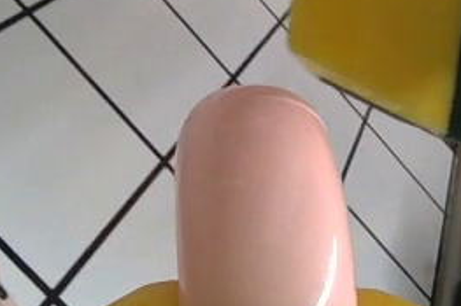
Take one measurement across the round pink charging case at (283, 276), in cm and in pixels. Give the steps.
Actual size ≈ 1.9 cm
Opposite edges: (179, 286), (355, 270)
Apparent size = √((355 − 179)² + (286 − 270)²) = 177 px
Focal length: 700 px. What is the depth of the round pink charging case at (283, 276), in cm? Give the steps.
Depth = focal length × actual size / apparent size = 700 × 1.9 / 177 = 7.5 cm
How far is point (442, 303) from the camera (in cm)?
46.6
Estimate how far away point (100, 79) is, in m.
0.350
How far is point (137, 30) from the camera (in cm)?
39.3
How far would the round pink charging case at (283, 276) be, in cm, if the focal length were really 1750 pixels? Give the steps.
Depth = focal length × actual size / apparent size = 1750 × 1.9 / 177 = 18.8 cm
